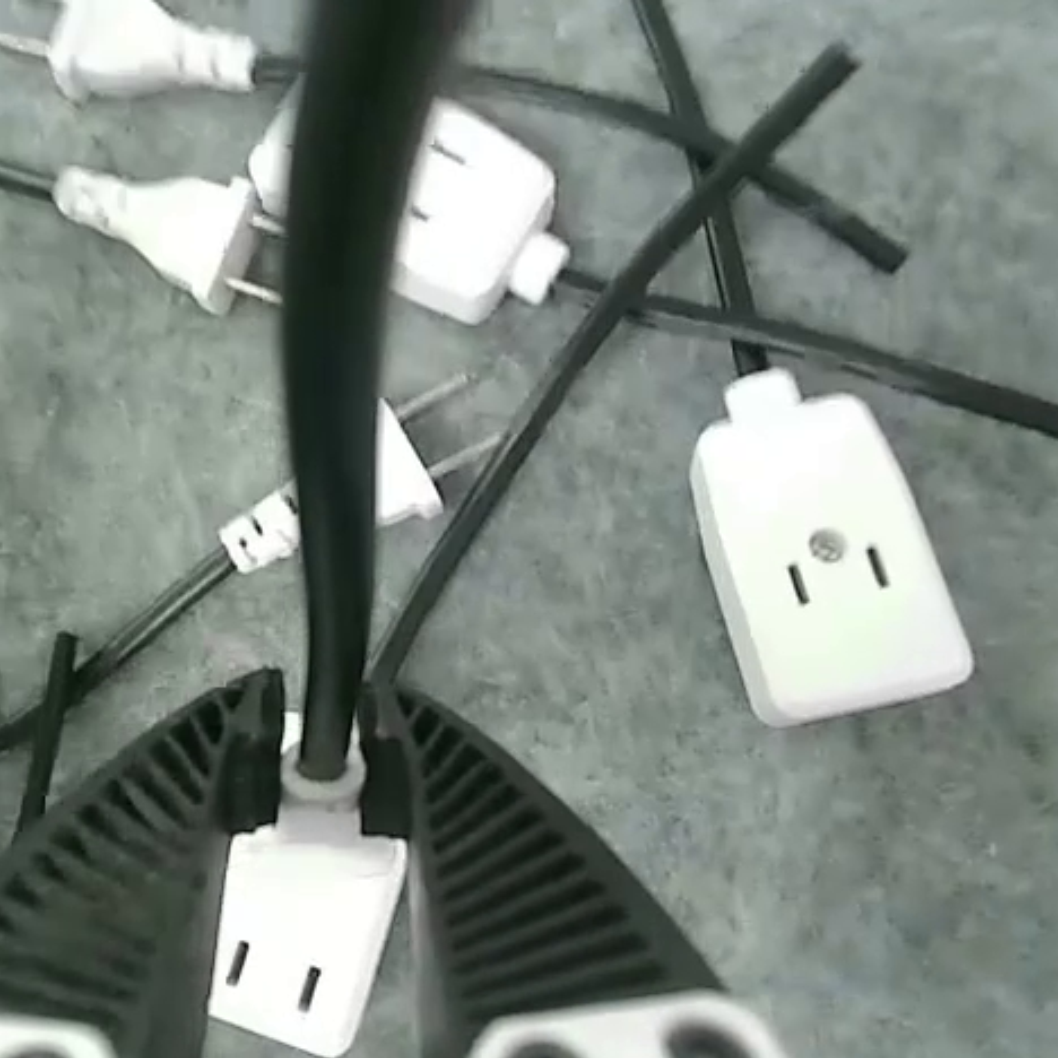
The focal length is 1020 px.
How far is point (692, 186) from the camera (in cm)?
18.9
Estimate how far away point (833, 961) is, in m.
0.169
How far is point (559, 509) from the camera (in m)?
0.185
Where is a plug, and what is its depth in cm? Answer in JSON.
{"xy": [839, 616], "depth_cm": 15.5}
